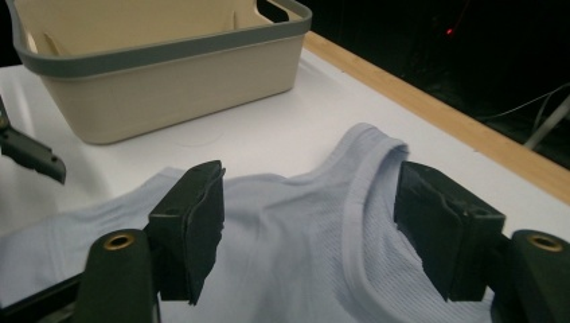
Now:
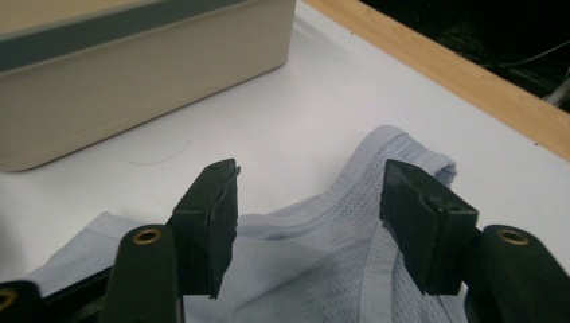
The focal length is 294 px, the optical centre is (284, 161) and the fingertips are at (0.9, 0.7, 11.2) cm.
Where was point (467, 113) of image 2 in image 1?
[426, 128]
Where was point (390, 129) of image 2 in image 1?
[364, 125]
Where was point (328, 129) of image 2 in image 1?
[323, 133]
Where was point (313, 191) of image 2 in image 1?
[310, 168]
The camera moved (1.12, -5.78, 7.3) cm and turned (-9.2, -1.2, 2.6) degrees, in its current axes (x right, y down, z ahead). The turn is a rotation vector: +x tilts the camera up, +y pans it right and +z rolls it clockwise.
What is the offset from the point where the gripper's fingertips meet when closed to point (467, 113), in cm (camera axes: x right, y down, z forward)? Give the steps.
Match in image 1: (426, 128)
Lens distortion: small
Corrected for the turn = (426, 128) rotated by (9.2, 1.2, -2.6) degrees = (436, 71)
Shift in y = 71 - 113 = -42 px
Pixels from centre = 71 - 161 = -90 px
Depth = (focal length * move down - pixels from centre * move ahead) / shift = (294 * (-5.78) - (-90) * 7.3) / (-42) = (-1699.32 - (-657)) / (-42) = -1042.32 / (-42) = 24.8 cm
Right of the camera ~ 15.6 cm
Down from the camera ~ -4.1 cm
Offset = (right, down, depth) - fingertips = (15.6, -4.1, 24.8) - (0.9, 0.7, 11.2) = (14.7, -4.8, 13.6) cm
If I closed now, would that point be between the fingertips? no
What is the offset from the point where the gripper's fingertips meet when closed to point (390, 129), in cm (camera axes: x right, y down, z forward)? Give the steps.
Match in image 1: (364, 125)
Lens distortion: small
Corrected for the turn = (364, 125) rotated by (9.2, 1.2, -2.6) degrees = (371, 71)
Shift in y = 71 - 129 = -58 px
Pixels from centre = 71 - 161 = -90 px
Depth = (focal length * move down - pixels from centre * move ahead) / shift = (294 * (-5.78) - (-90) * 7.3) / (-58) = (-1699.32 - (-657)) / (-58) = -1042.32 / (-58) = 18.0 cm
Right of the camera = (x - centre x) * depth / focal length = (390 - 284) * 18.0 / 294 = 6.5 cm
Down from the camera = (y - centre y) * depth / focal length = (129 - 161) * 18.0 / 294 = -2.0 cm
Offset = (right, down, depth) - fingertips = (6.5, -2.0, 18.0) - (0.9, 0.7, 11.2) = (5.6, -2.7, 6.8) cm
If I closed now, would that point be between the fingertips? no
